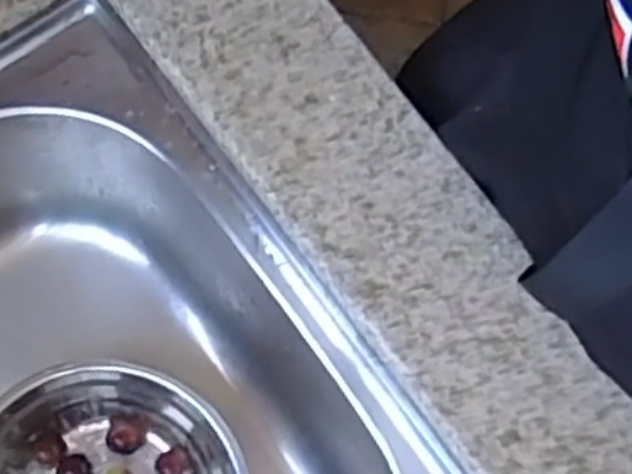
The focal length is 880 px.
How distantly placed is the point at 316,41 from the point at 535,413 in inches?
9.76

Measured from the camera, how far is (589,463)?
1.631 ft

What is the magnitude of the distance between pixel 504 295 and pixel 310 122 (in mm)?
148

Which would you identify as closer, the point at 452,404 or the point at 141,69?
the point at 452,404

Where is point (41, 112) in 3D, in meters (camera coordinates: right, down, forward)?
(-0.172, -0.078, 0.538)

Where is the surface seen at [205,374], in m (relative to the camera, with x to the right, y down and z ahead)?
(-0.094, 0.116, 0.731)

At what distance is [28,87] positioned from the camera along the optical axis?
0.536m

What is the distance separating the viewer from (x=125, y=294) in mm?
726

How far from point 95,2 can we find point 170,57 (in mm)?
70

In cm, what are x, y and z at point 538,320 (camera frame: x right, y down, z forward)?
(12.1, 4.8, 51.6)

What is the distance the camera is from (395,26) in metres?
1.480

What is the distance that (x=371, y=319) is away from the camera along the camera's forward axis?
0.501 metres

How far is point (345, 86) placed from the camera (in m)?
0.539

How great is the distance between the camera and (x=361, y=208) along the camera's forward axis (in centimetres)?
51.7

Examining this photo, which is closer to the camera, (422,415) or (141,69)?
(422,415)

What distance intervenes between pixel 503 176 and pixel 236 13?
19.3 cm

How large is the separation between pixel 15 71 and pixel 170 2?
10.5 cm

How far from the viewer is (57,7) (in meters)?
0.545

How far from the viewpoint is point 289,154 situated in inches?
20.49

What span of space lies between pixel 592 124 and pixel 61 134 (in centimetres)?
32.0
